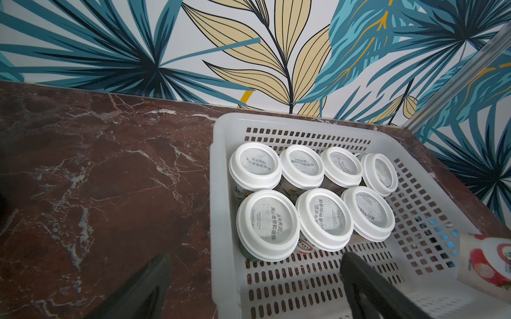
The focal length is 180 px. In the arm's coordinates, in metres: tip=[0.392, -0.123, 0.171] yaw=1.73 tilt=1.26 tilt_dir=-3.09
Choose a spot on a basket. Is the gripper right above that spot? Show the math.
Basket: pixel (219, 179)
Spot straight below the gripper: (234, 283)
Offset right in the image ≈ -0.021 m
Offset up in the image ≈ 0.082 m
Image right, in the arm's axes = (cos(yaw), sin(yaw)) = (cos(1.73), sin(1.73)) = (-0.159, 0.987)
Image up, in the arm's axes = (-sin(yaw), cos(yaw)) = (-0.987, -0.159)
Move = offset right * image right + offset up * image up = -0.021 * (-0.159, 0.987) + 0.082 * (-0.987, -0.159) = (-0.078, -0.034) m
New position = tip + move = (0.392, -0.123) + (-0.078, -0.034) = (0.314, -0.157) m
Length of the move = sqrt((-0.078)^2 + (-0.034)^2) = 0.085 m
Lined up (within 0.02 m)? 0.085 >= 0.02, so no
